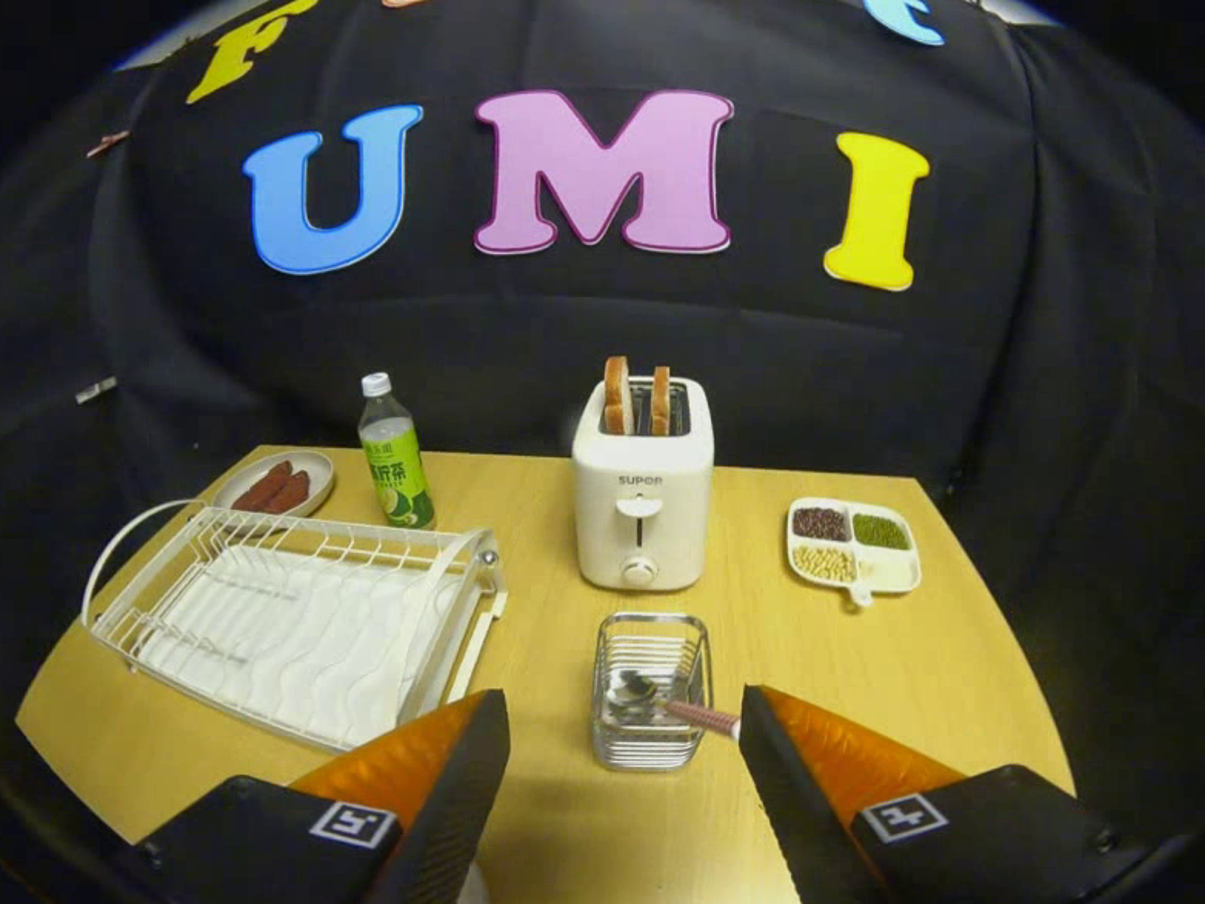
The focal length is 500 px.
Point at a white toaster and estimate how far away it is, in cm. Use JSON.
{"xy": [640, 472], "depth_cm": 40.0}
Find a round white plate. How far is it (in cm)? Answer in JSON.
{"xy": [305, 459], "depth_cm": 64.9}
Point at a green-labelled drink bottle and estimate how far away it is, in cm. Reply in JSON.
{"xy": [388, 433], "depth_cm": 46.5}
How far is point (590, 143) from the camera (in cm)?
49.5
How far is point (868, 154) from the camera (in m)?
0.493
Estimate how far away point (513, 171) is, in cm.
51.4
